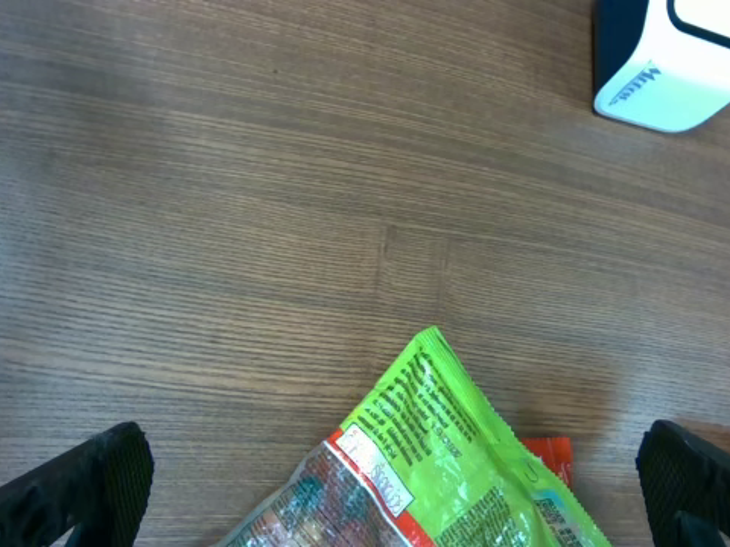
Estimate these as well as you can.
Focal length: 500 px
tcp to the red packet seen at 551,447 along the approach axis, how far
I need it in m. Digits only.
0.13

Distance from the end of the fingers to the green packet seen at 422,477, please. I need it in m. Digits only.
0.14

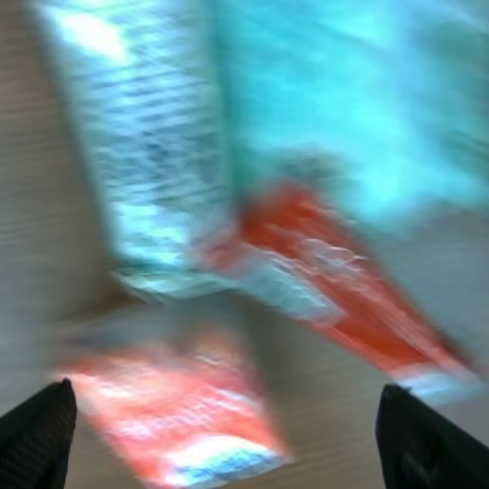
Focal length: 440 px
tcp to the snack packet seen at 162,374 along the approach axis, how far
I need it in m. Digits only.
0.06

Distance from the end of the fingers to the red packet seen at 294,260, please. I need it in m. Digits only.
0.07

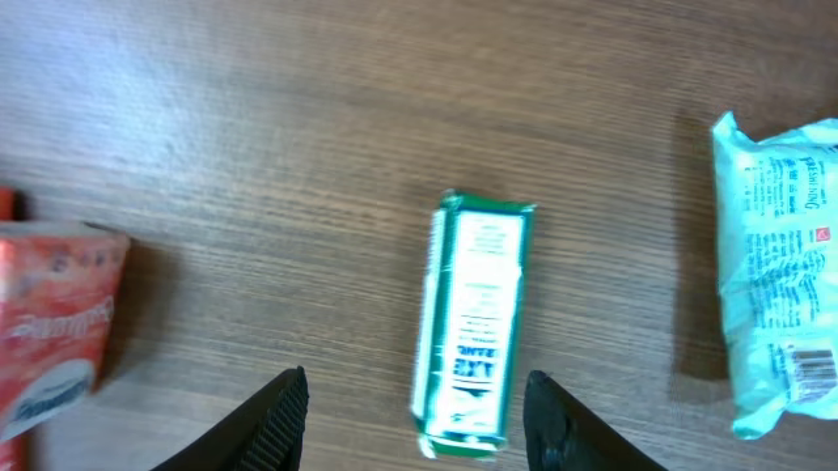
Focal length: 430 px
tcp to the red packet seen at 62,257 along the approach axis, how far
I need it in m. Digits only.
0.06

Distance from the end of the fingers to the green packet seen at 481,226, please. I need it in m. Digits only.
0.07

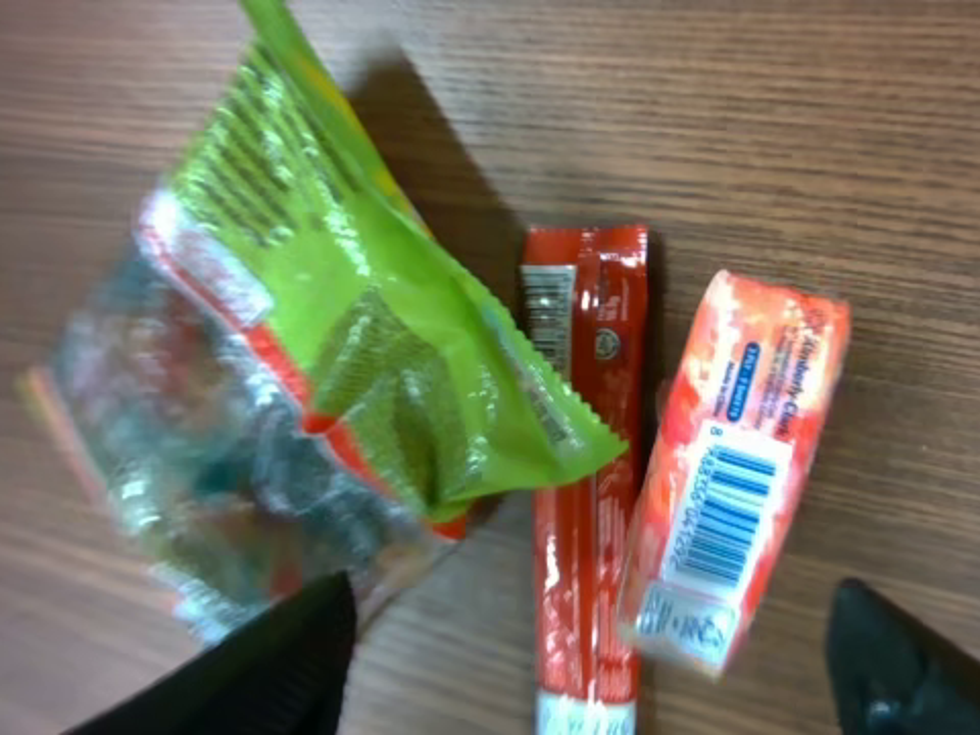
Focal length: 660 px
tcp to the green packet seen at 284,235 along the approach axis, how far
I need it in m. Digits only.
0.09

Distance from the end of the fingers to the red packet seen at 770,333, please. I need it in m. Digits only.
0.05

